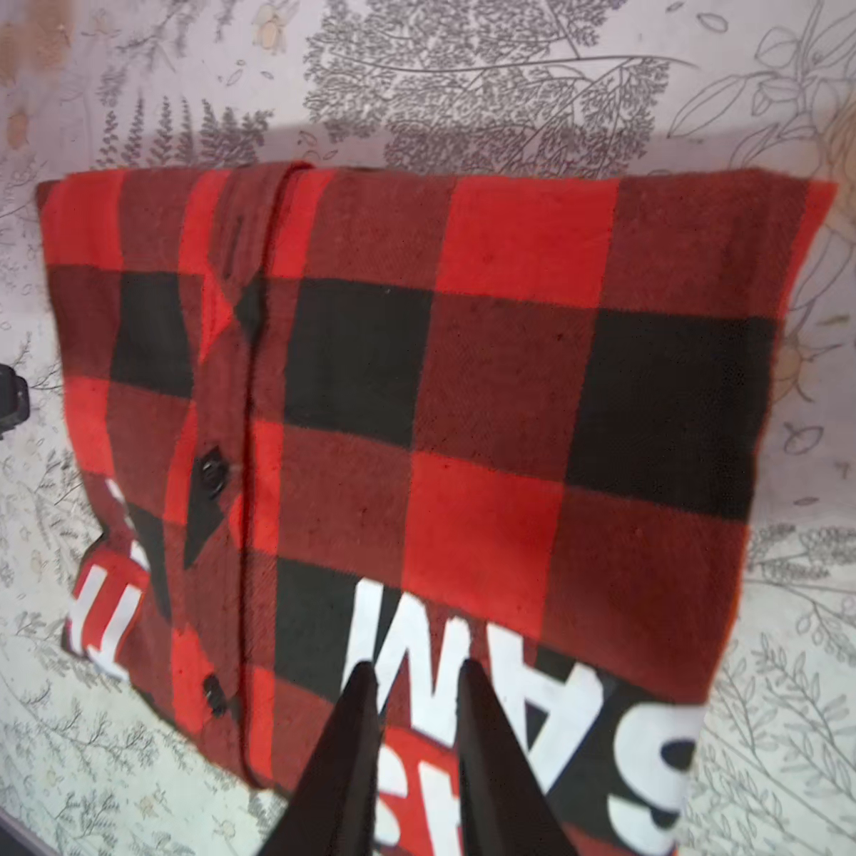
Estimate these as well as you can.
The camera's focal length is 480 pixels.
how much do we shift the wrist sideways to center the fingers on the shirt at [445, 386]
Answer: Right 9 millimeters
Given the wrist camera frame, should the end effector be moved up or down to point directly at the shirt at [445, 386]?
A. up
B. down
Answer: A. up
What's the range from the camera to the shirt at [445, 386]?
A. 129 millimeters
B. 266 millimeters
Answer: A. 129 millimeters
